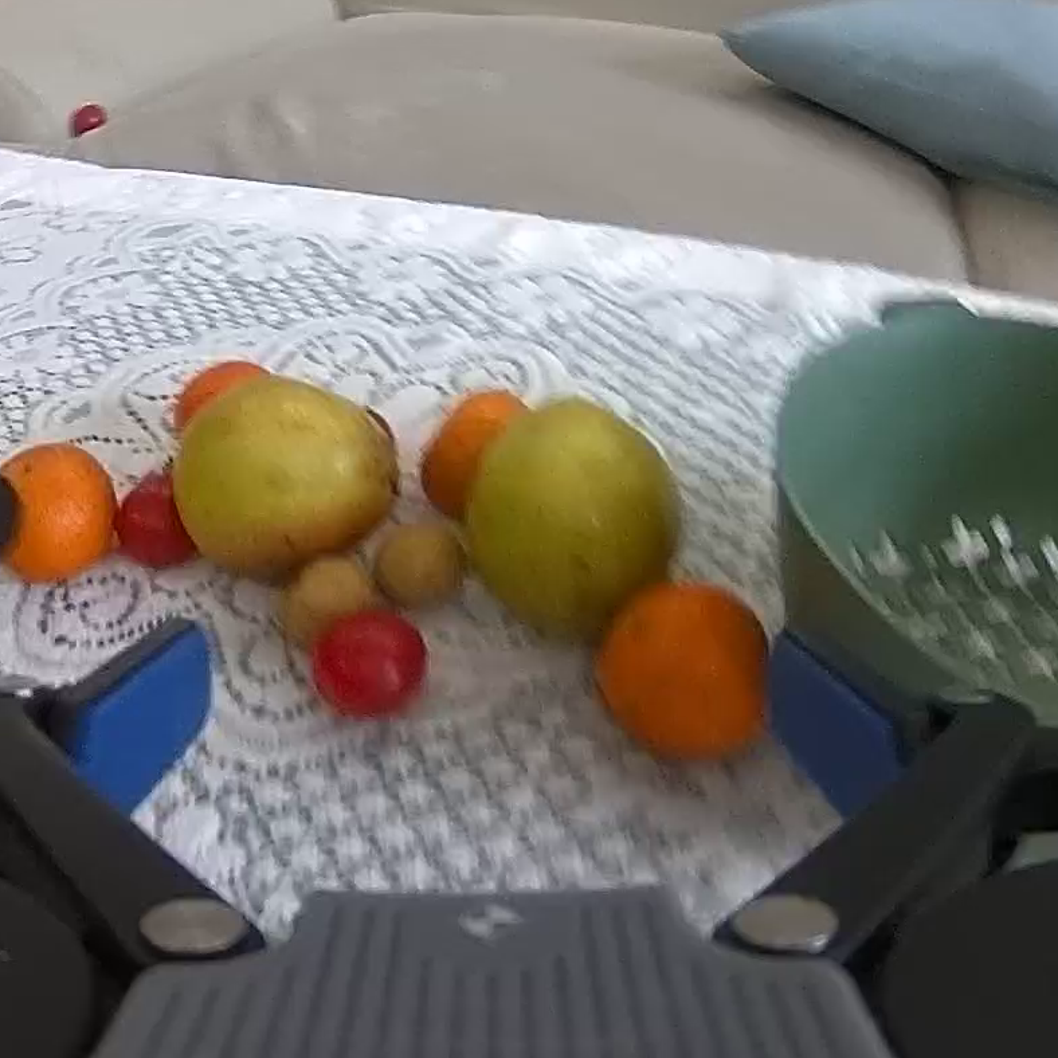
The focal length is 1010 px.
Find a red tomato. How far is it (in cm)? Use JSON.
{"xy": [368, 658], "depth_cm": 26.3}
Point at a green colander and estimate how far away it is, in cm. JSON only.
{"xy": [1054, 520], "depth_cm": 31.6}
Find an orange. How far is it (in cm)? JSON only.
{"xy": [681, 665], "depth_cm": 24.5}
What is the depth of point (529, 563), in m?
0.279
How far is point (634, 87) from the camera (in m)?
0.813
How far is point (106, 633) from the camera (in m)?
0.294
